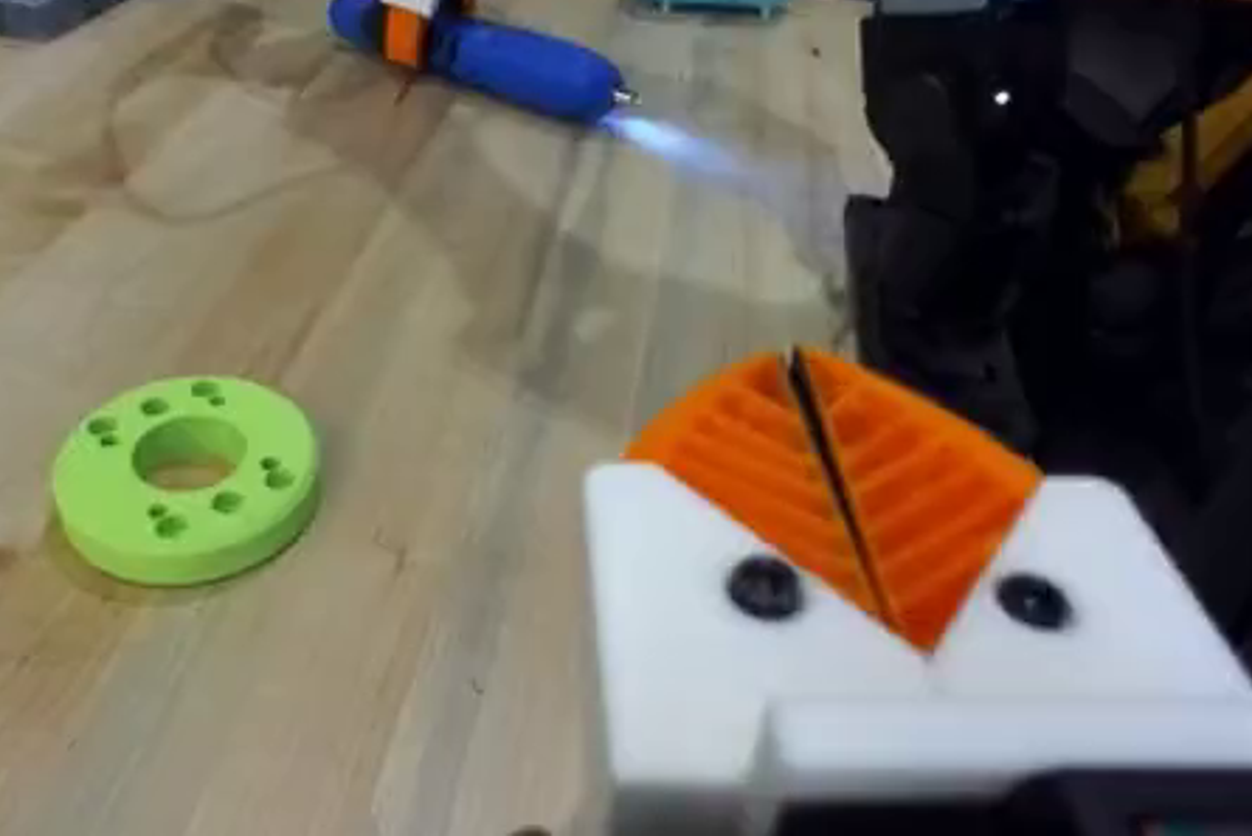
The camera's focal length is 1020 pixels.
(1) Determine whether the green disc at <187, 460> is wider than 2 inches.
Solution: Yes.
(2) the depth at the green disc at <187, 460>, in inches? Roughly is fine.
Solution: Its depth is about 15 inches.
